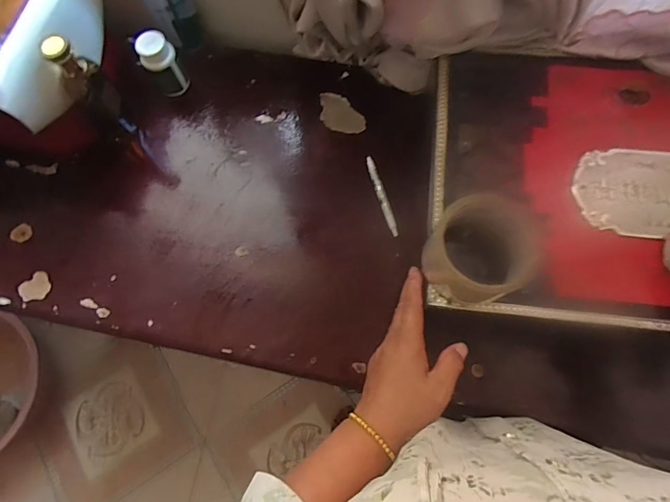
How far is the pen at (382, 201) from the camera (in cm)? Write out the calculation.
Edge pixels: (367, 156), (397, 237)
Real size across the line of sight ≈ 11.7 cm
Apparent size = √((397 - 367)² + (237 - 156)²) = 86 px
Focal length ≈ 400 px
Distance = focal length × real size / apparent size = 400 × 11.7 / 86 = 54.4 cm
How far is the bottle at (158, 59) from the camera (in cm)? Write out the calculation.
Edge pixels: (139, 33), (185, 92)
Real size across the line of sight ≈ 10.5 cm
Apparent size = √((185 - 139)² + (92 - 33)²) = 75 px
Distance = focal length × real size / apparent size = 400 × 10.5 / 75 = 56.0 cm
